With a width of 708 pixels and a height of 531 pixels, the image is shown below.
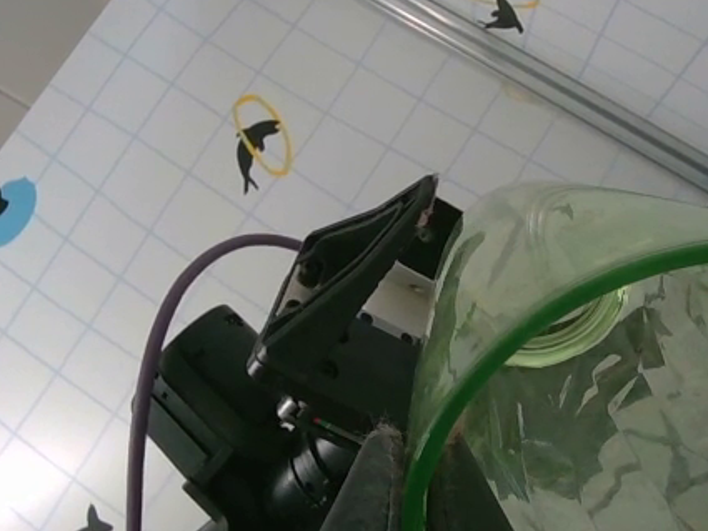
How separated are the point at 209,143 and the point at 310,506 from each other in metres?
0.60

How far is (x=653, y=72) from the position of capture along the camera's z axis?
0.63 m

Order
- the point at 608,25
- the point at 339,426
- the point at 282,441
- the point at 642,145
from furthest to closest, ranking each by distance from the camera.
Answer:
the point at 642,145
the point at 608,25
the point at 282,441
the point at 339,426

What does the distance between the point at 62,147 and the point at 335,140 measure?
13.63 inches

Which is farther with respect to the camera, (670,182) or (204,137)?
(204,137)

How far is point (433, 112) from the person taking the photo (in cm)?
78.2

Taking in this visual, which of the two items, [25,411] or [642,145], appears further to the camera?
[25,411]

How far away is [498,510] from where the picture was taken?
69 millimetres

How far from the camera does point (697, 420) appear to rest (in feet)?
0.46

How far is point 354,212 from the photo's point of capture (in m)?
0.78

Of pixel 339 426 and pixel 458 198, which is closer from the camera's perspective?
pixel 339 426

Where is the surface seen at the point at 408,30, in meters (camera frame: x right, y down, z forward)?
(0.069, -0.294, 0.796)

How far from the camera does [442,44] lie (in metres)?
0.78

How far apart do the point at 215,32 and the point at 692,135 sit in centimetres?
58.8

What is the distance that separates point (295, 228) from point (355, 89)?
0.617 ft

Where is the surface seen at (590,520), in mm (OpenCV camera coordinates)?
(51, 55, 141)

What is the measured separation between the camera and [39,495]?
790 millimetres

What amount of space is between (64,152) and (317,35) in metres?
0.35

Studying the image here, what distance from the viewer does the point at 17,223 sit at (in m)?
0.83

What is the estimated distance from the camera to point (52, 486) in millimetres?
789

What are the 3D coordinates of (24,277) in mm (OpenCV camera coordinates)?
(-401, 13, 823)

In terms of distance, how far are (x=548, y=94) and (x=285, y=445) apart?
57.7cm

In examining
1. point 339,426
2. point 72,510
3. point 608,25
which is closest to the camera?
point 339,426
